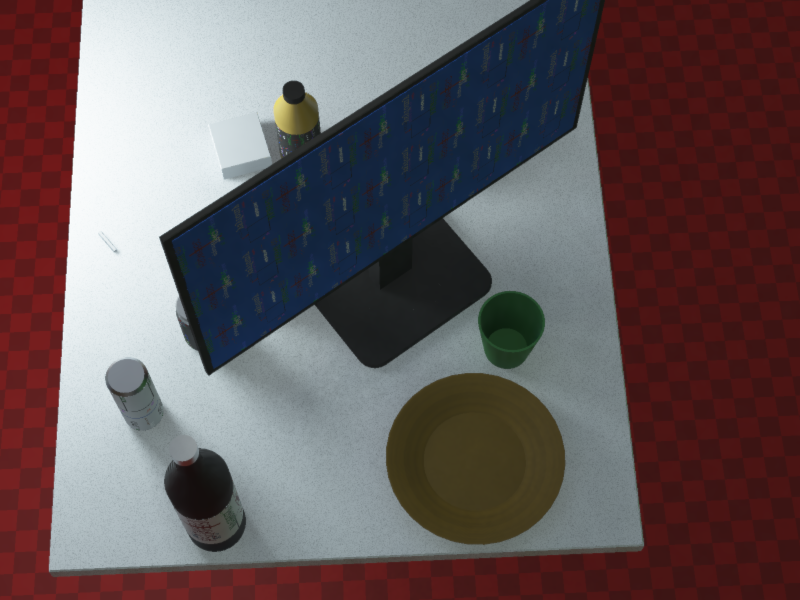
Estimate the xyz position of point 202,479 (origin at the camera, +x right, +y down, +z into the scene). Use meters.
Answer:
(-0.221, 0.201, 1.555)

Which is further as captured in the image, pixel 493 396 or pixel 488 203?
pixel 488 203

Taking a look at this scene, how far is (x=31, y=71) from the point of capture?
3127mm

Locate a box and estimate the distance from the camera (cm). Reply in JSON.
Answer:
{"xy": [240, 145], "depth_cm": 196.6}

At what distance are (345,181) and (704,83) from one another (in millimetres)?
1776

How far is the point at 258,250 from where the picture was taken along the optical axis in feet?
5.04

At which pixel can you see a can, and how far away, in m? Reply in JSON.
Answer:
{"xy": [134, 393], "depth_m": 1.703}

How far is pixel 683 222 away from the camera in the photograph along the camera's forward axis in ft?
9.75

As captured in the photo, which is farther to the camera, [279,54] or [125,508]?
[279,54]

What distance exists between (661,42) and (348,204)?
1.76 meters

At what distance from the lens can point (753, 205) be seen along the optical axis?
9.803ft

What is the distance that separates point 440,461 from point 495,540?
0.13 metres

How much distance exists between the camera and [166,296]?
190.2cm

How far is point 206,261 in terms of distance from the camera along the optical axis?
147.8 cm

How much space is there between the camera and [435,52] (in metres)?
2.07

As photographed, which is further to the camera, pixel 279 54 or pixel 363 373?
pixel 279 54

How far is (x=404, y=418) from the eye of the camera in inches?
71.22

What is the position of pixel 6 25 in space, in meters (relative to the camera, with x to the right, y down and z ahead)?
(-0.902, -0.629, 3.179)

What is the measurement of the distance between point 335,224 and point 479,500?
42.1 centimetres
